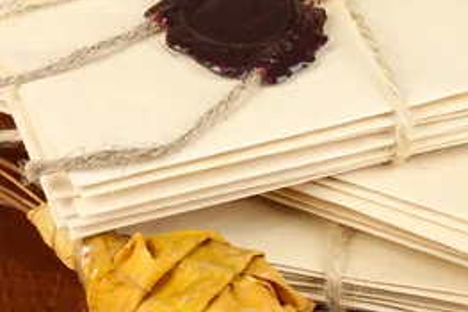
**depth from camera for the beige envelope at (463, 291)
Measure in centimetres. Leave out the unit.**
52

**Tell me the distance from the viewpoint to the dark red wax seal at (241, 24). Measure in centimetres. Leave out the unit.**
55

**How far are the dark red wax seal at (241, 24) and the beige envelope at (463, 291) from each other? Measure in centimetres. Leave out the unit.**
9

